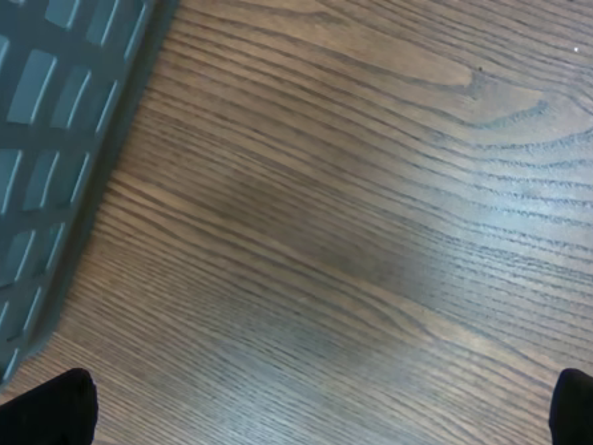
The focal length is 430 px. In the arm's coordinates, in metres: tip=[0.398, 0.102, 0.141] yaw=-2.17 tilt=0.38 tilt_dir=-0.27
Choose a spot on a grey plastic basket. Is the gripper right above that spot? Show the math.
Grey plastic basket: pixel (17, 73)
Going straight down, the gripper lands at: (350, 275)
Offset right in the image ≈ -0.106 m
Offset up in the image ≈ 0.083 m
Image right, in the arm's axes = (cos(yaw), sin(yaw)) = (cos(-2.17), sin(-2.17)) = (-0.564, -0.826)
Image up, in the arm's axes = (-sin(yaw), cos(yaw)) = (0.826, -0.564)
Move = offset right × image right + offset up × image up = -0.106 × (-0.564, -0.826) + 0.083 × (0.826, -0.564) = (0.128, 0.041) m
Target = tip + move = (0.398, 0.102) + (0.128, 0.041) = (0.526, 0.143) m
Distance to move = √(0.128² + 0.041²) = 0.134 m
Lined up (within 0.02 m)? 0.134 ≥ 0.02, so no
